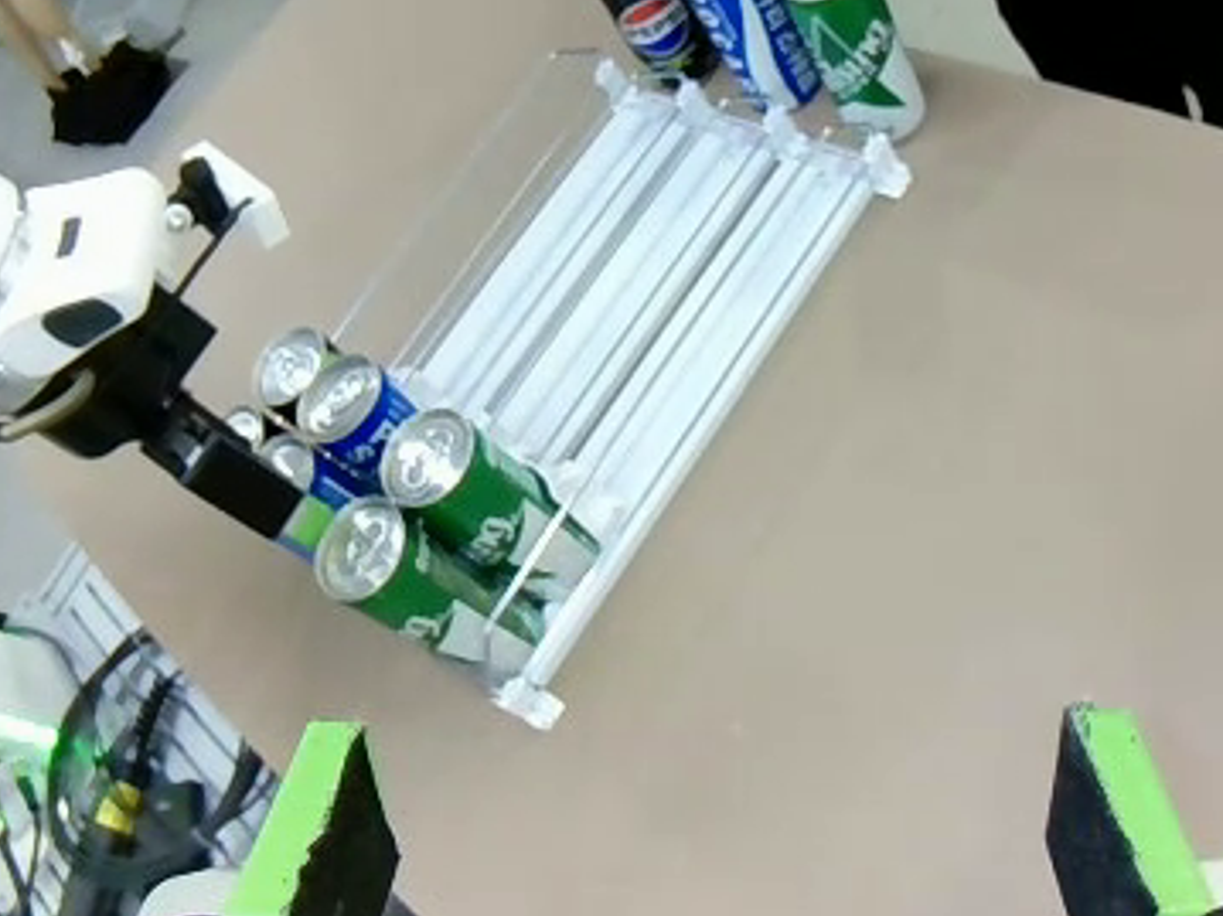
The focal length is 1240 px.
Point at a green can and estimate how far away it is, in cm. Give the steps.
Location: (482, 498)
Opposite edges: (454, 548), (522, 463)
Size in the image = √((522 - 454)² + (548 - 463)²) = 109 px
Actual size ≈ 5.3 cm
Depth = focal length · actual size / size in the image = 1240 · 5.3 / 109 = 60.3 cm
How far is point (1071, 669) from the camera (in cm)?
54.8
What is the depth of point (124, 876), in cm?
82.1
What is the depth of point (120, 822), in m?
0.859
